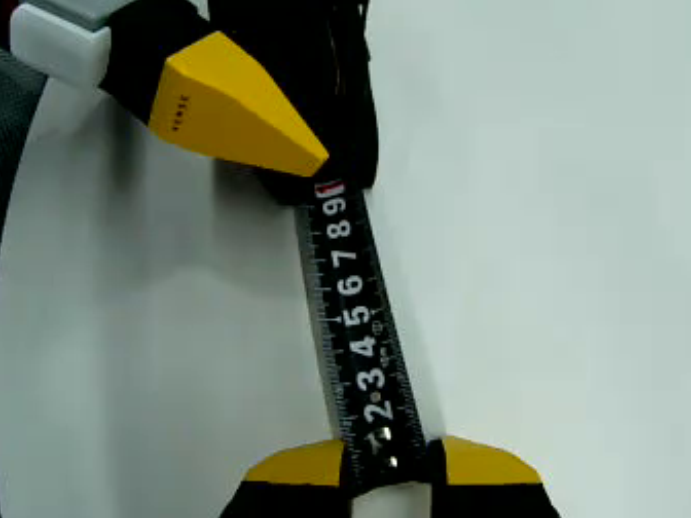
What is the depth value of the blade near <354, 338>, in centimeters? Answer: That's 11.7 cm.
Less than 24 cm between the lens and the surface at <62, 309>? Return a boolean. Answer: True
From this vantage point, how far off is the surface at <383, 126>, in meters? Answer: I'd estimate 0.166 m.
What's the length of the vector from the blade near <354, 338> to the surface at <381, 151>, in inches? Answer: It comes to 3.0 in.
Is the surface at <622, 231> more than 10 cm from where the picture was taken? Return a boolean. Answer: True
